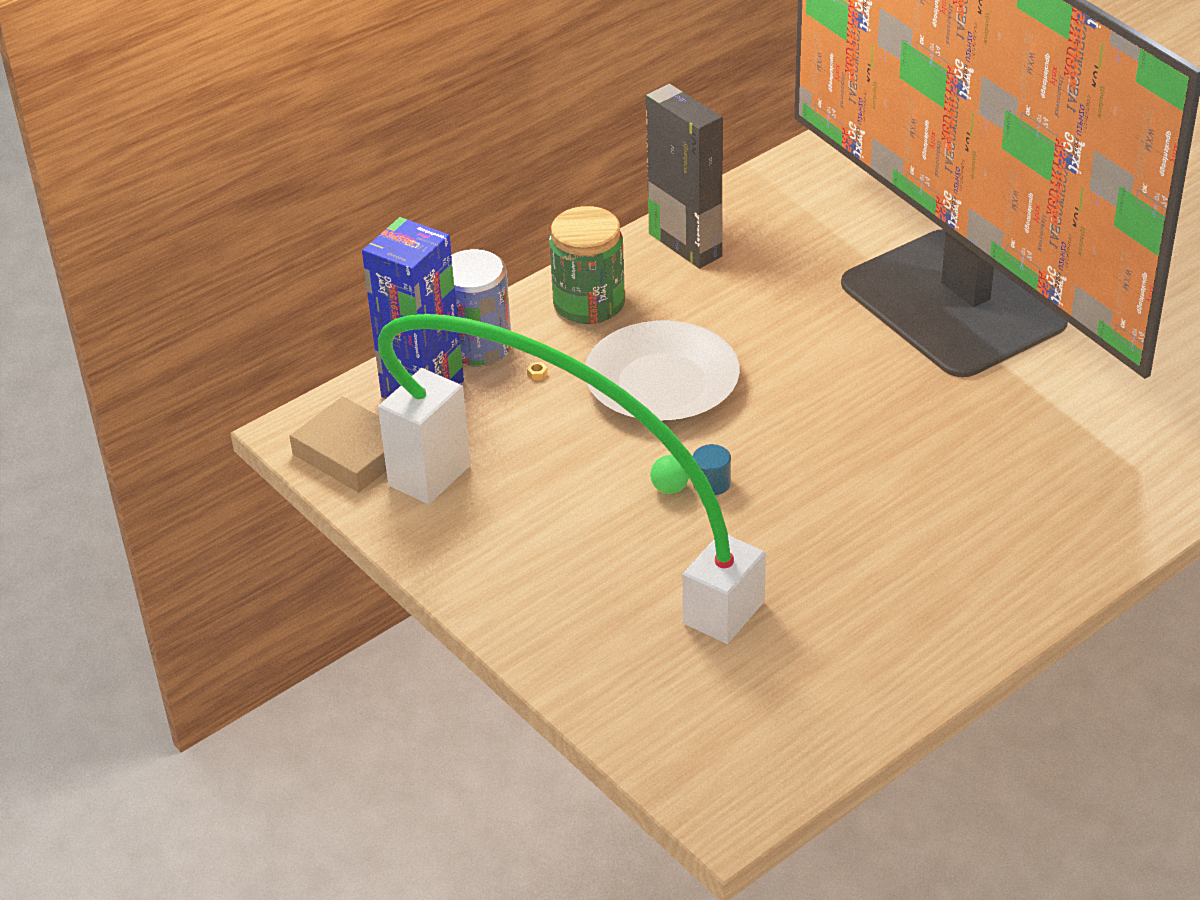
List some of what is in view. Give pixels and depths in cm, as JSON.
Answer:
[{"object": "plate", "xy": [666, 367], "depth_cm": 238.9}, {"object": "box", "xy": [684, 175], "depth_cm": 245.8}]

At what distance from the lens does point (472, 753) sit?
10.031ft

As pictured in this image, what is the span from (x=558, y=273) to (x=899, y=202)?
452 millimetres

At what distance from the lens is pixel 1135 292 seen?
2.170m

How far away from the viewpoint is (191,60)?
2.477 metres

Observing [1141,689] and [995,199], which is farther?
[1141,689]

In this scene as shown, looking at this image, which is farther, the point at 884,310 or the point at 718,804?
the point at 884,310

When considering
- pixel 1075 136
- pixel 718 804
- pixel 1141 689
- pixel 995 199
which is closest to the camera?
pixel 718 804

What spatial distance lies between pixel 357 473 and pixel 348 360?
667 millimetres

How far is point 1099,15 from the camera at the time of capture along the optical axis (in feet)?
6.739

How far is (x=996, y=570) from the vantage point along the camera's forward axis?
2.150 metres

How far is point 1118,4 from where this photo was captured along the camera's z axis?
2919mm

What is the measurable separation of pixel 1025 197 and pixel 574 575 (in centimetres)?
60.8

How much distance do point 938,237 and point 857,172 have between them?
168mm

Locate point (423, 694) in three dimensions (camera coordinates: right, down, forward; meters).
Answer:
(-0.252, 0.349, 3.142)

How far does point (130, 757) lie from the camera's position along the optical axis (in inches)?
120.98

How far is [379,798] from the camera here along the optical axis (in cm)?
300.4

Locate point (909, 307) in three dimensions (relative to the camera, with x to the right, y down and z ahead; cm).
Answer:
(34.3, -15.8, 244.2)
